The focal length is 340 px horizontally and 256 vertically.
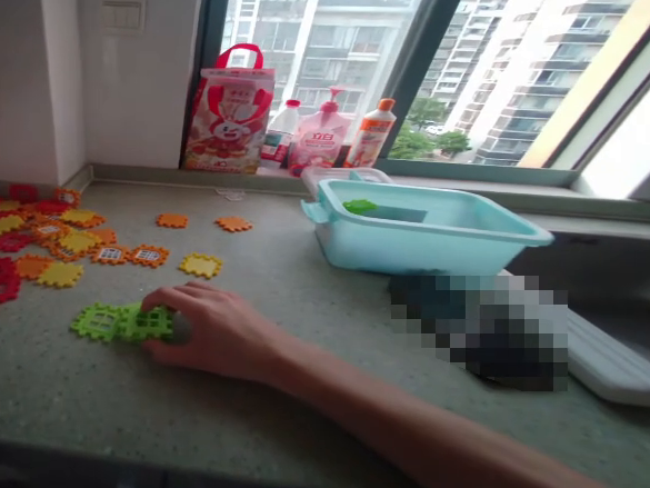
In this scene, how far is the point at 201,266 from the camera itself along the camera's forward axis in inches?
19.02

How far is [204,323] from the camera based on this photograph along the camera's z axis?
0.33 meters

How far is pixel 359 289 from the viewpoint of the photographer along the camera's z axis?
547mm

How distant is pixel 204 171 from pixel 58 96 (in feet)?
1.30

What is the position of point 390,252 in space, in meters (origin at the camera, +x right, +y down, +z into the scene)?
(0.078, 0.010, 0.572)

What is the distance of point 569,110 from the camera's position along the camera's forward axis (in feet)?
3.73

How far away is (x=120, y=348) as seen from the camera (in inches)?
13.04

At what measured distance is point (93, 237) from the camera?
0.46 meters

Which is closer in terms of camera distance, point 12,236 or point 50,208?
point 12,236

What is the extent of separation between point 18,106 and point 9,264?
1.165 feet

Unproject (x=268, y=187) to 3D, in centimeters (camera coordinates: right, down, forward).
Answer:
(-11.1, -16.3, 82.4)

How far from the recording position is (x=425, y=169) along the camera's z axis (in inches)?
42.13

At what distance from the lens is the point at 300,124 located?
2.634 feet

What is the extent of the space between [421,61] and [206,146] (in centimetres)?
49.9

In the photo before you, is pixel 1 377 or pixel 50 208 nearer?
pixel 1 377

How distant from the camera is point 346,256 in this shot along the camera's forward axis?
575mm

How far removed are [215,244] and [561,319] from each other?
37.0 centimetres

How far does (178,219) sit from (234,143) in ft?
0.86

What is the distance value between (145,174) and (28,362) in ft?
1.81

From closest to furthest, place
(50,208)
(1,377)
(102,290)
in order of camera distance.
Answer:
(1,377), (102,290), (50,208)

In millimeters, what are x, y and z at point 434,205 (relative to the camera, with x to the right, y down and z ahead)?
(162, -89, 697)

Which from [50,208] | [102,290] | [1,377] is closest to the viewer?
[1,377]
